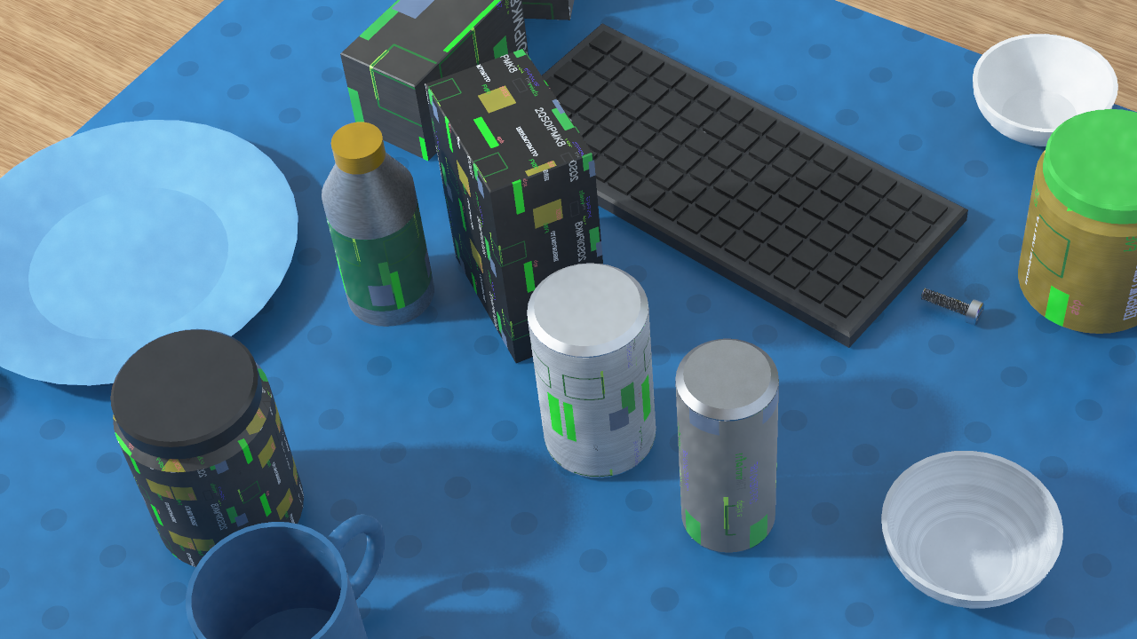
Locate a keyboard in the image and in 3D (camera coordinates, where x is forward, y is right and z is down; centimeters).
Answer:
(748, 186), at (120.2, 11.6, -8.6)

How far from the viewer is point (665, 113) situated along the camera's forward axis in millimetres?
1246

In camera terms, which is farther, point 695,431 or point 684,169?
point 684,169

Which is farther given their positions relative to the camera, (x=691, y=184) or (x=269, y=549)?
(x=691, y=184)

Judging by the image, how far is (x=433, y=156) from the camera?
1.259 metres

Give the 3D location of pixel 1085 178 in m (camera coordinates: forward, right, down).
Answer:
(1.052, 0.292, -0.080)

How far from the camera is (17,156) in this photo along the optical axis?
2.221m

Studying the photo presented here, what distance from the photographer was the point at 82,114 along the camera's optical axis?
2259mm

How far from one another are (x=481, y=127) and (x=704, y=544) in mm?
267

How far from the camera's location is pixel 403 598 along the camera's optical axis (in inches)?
40.97

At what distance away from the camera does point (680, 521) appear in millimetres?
1060

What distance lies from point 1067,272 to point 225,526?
50.4cm

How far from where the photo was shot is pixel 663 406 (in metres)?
1.113

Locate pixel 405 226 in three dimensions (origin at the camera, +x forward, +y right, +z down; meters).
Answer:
(1.110, -0.097, -0.055)

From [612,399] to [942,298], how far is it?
24.0 cm

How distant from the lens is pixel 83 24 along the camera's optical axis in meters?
2.366

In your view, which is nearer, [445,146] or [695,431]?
[695,431]

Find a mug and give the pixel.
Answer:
[282,583]

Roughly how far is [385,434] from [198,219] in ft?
0.738
